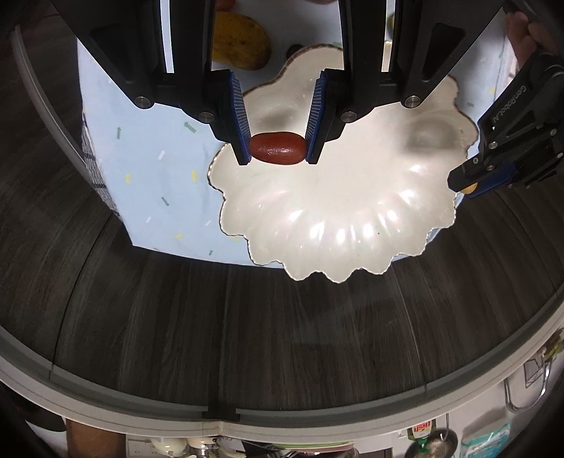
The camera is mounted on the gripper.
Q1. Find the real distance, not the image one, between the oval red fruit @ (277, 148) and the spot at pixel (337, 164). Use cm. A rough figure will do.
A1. approx. 15 centimeters

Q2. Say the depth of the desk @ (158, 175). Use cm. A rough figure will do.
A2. approx. 24 centimeters

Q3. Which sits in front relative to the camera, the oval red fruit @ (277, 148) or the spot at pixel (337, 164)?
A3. the oval red fruit @ (277, 148)

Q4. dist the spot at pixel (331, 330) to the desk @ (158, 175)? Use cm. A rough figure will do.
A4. approx. 42 centimeters

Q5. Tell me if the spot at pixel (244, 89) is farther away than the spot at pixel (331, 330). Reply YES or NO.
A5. NO

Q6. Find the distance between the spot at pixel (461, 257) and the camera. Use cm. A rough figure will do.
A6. approx. 35 centimeters

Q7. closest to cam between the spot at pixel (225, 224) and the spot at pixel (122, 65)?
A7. the spot at pixel (122, 65)

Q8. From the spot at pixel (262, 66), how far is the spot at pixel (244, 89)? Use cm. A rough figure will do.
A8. approx. 4 centimeters

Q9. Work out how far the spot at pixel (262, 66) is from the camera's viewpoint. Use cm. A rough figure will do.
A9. approx. 15 centimeters

